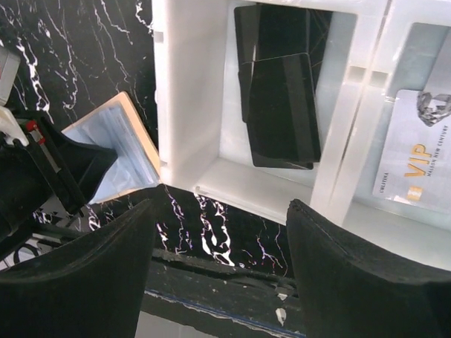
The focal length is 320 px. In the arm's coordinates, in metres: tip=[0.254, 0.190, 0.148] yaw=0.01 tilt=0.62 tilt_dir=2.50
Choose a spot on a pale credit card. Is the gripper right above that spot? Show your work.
Pale credit card: pixel (439, 122)
Spot straight below the gripper: (300, 117)
Gap right in the image ≈ 0.089 m
Gap up in the image ≈ 0.012 m
Image right, in the arm's axes = (cos(yaw), sin(yaw)) = (cos(0.01), sin(0.01)) = (1.000, 0.010)
Image up, in the arm's axes = (-sin(yaw), cos(yaw)) = (-0.010, 1.000)
Move = gap right × image right + gap up × image up = 0.089 × (1.000, 0.010) + 0.012 × (-0.010, 1.000) = (0.089, 0.013) m
Target = tip + move = (0.254, 0.190) + (0.089, 0.013) = (0.343, 0.203) m
Length of the move = √(0.089² + 0.013²) = 0.090 m
Lined up (within 0.02 m)? 0.090 ≥ 0.02, so no
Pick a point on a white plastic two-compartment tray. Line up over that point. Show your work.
White plastic two-compartment tray: pixel (206, 167)
Spot straight below the gripper: (300, 117)
Gap right in the image ≈ -0.073 m
Gap up in the image ≈ -0.055 m
Image right, in the arm's axes = (cos(yaw), sin(yaw)) = (cos(0.01), sin(0.01)) = (1.000, 0.010)
Image up, in the arm's axes = (-sin(yaw), cos(yaw)) = (-0.010, 1.000)
Move = gap right × image right + gap up × image up = -0.073 × (1.000, 0.010) + (-0.055) × (-0.010, 1.000) = (-0.072, -0.056) m
Target = tip + move = (0.254, 0.190) + (-0.072, -0.056) = (0.182, 0.134) m
Length of the move = √((-0.072)² + (-0.056)²) = 0.091 m
Lined up before the move (within 0.02 m)? 0.091 ≥ 0.02, so no
